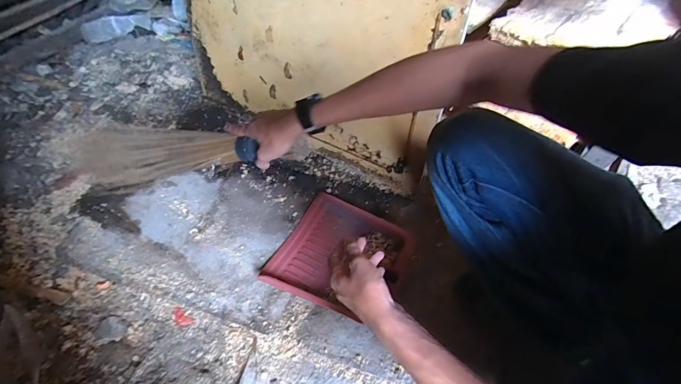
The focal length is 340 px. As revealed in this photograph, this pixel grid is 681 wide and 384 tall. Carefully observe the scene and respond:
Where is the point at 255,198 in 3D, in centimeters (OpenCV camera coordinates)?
(-22.7, 1.7, 90.2)

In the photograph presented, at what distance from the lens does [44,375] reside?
2.123 ft

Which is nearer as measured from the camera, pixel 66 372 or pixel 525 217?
pixel 525 217

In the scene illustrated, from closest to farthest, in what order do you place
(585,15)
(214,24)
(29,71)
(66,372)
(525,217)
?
(525,217) → (585,15) → (66,372) → (214,24) → (29,71)

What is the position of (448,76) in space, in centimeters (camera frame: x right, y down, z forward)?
(11.9, -12.7, 37.4)

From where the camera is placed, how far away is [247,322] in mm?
706

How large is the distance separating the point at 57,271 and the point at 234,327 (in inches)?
18.15

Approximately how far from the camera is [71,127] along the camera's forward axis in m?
1.107

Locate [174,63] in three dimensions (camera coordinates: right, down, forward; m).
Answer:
(-0.630, -0.489, 1.288)

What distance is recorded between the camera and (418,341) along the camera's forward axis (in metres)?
0.322

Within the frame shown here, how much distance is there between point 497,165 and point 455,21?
0.319 metres

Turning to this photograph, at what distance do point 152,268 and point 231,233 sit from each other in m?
0.192

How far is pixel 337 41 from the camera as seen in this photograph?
2.399 ft

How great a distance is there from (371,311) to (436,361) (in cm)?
7.5

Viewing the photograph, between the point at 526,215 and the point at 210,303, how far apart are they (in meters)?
0.636

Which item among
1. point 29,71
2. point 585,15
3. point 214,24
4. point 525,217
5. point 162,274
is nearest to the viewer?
point 525,217

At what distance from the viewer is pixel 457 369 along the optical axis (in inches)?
11.87

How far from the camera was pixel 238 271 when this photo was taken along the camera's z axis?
2.558ft

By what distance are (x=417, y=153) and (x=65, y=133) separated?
3.649ft

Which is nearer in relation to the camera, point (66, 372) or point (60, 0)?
point (66, 372)

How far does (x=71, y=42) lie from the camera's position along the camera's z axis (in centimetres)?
140.1

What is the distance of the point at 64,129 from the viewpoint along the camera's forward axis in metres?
1.108

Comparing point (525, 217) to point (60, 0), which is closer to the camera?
point (525, 217)
